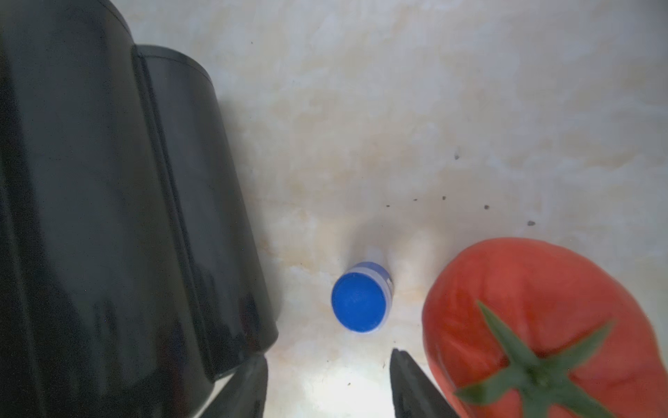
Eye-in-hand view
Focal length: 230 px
Calculate the gripper-frame translation, excluding approach, that aligns the gripper with the red tomato seen at <524, 308>. Tell me briefly. The move is 0.072m to the right and 0.022m up.
Horizontal alignment with the blue can seen at <360, 297> requires moving which way, left or right? Tell me briefly. right
How far does the hand need to go straight ahead to be even with the blue can seen at <360, 297>? Tell me briefly. That'd be 0.039m.
I want to know how far the red tomato seen at <524, 308> is from the camera. Tell me briefly. It's 0.087m away.
